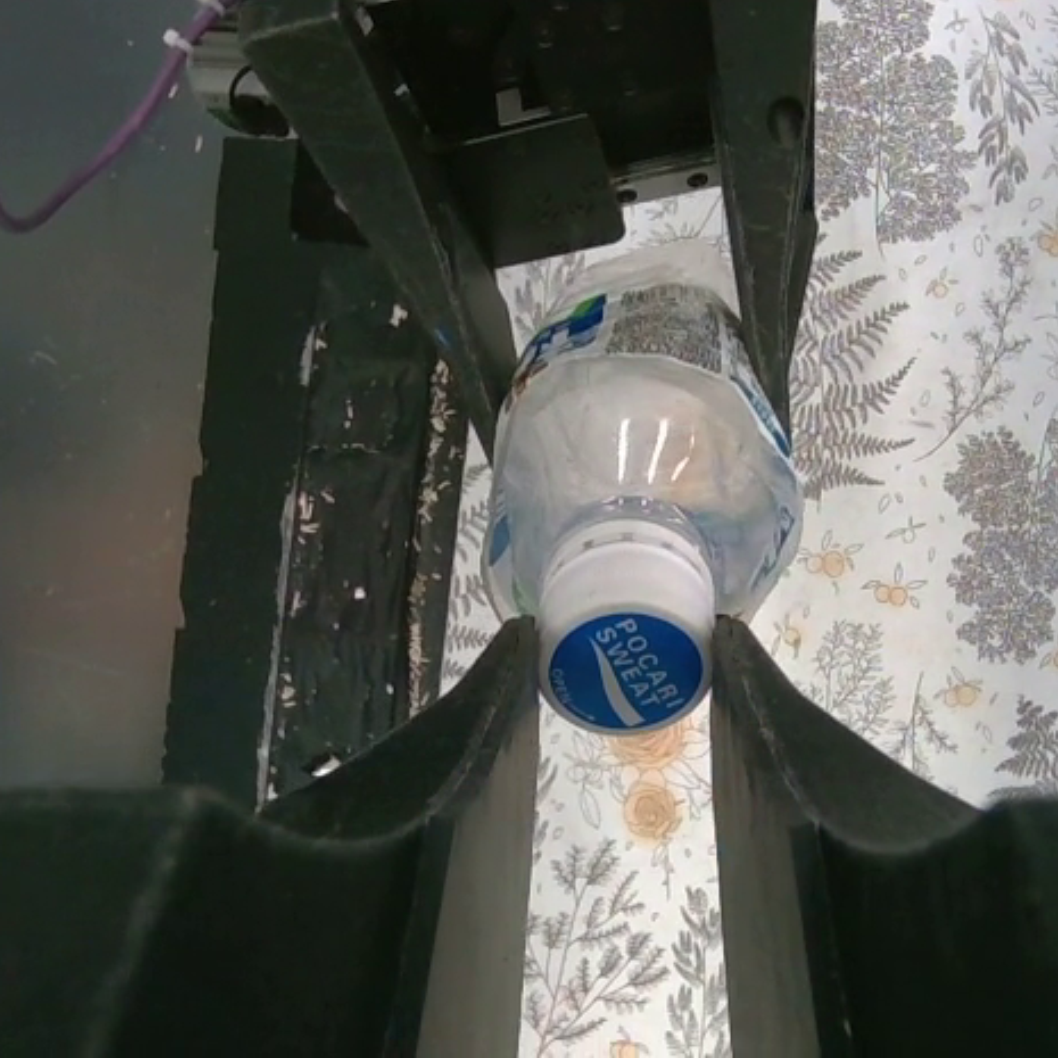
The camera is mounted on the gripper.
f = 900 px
If one were laid flat on top of the other, which could completely hide the other from above, the Pocari Sweat bottle located at (647, 494) or the cap located at (626, 597)?
A) the Pocari Sweat bottle B) the cap
A
Held up at the same distance, which would hide a smaller area of the wall behind it, the Pocari Sweat bottle located at (647, 494) or the cap located at (626, 597)?
A) the cap B) the Pocari Sweat bottle
A
